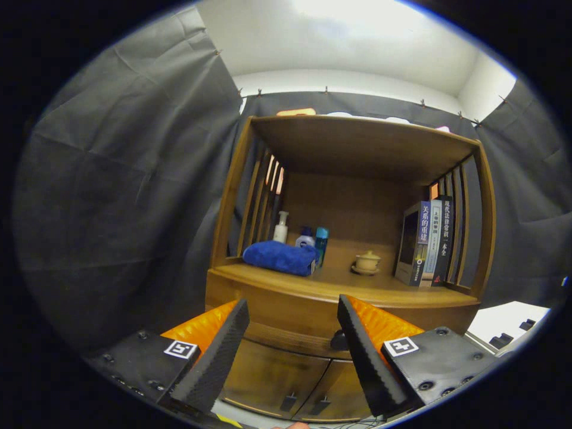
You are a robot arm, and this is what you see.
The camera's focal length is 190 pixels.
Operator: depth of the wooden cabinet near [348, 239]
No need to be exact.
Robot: 0.64 metres
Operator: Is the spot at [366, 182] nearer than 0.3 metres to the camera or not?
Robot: No
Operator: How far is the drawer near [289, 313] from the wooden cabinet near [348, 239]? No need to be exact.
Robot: 0.42 metres
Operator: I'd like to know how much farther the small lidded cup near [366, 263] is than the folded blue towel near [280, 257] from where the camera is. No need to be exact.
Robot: 0.08 metres
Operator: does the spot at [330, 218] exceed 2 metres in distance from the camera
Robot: No
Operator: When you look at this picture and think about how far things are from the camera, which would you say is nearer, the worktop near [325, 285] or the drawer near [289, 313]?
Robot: The drawer
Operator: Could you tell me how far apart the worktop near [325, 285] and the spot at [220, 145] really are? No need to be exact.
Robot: 0.86 metres
